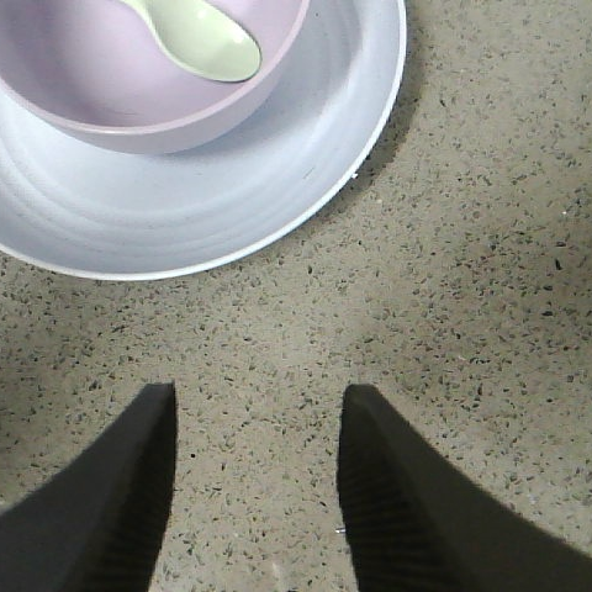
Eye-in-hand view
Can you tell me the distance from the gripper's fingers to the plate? Around 174 mm.
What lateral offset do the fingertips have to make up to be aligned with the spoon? Left 28 mm.
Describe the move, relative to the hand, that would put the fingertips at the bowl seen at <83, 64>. Left 80 mm / up 62 mm / forward 195 mm.
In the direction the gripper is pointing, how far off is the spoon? Around 193 mm.
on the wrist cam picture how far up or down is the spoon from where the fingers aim Up 76 mm.
